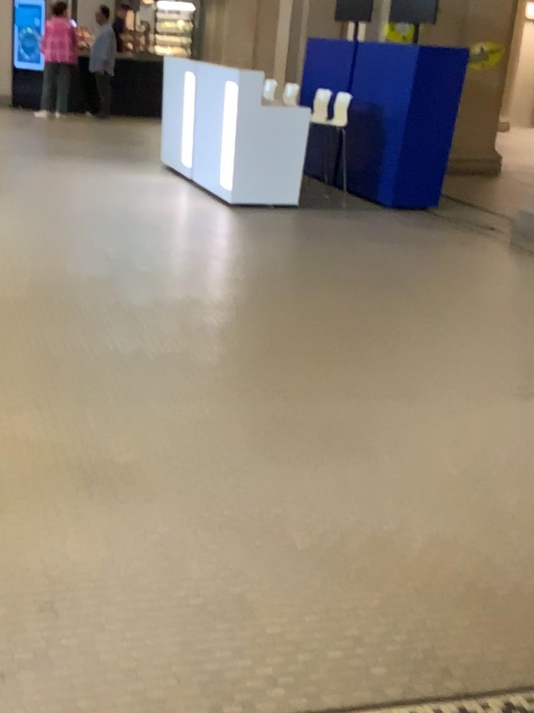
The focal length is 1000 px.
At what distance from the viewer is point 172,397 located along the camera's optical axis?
4.06 m

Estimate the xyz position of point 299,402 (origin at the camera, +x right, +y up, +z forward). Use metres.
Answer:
(0.13, -0.19, 4.17)

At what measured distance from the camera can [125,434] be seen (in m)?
3.65

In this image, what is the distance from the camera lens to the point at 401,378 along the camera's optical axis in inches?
180

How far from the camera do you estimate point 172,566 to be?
2806mm

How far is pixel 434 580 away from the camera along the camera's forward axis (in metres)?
2.89

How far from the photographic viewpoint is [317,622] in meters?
2.62

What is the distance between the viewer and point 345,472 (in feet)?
11.7

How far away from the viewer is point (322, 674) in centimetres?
240

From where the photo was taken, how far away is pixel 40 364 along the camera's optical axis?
4248 millimetres
